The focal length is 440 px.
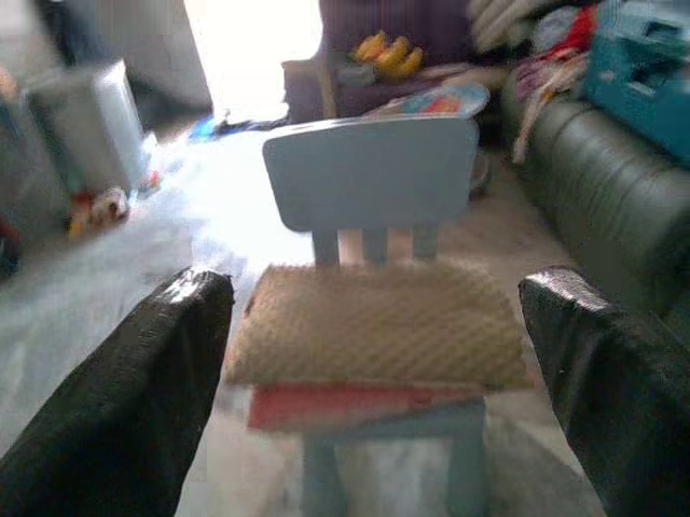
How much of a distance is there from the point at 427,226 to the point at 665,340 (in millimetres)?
742

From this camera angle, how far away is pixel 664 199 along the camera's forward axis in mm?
853

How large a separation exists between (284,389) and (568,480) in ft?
2.017

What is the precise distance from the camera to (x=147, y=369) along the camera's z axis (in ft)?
0.211

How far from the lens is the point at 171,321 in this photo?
7.2 centimetres

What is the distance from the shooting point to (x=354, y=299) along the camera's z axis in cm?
71.1

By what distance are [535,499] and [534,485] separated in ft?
0.084

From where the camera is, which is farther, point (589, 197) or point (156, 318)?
point (589, 197)

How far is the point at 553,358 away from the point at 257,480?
95.8 cm

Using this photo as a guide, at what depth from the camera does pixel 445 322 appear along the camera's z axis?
659mm

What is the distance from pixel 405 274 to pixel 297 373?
10.10 inches

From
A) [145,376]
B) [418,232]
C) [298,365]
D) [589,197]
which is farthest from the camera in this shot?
[589,197]

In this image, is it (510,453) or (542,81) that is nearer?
(510,453)

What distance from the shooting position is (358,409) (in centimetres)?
62.2

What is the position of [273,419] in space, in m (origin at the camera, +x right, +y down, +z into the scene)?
(-0.106, 0.232, 0.619)

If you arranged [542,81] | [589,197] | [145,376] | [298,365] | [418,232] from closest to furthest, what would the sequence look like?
[145,376] → [298,365] → [418,232] → [589,197] → [542,81]

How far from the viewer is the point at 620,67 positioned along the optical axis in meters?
1.081

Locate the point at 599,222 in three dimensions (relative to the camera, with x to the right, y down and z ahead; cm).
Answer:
(60.0, -7.5, 105.7)

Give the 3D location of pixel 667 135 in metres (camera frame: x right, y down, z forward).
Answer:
(0.659, -0.245, 0.916)

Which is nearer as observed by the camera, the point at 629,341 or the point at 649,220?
the point at 629,341

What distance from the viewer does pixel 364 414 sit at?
62.6 cm

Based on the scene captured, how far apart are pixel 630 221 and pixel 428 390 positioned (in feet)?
2.056

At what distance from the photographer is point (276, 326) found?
66.9cm
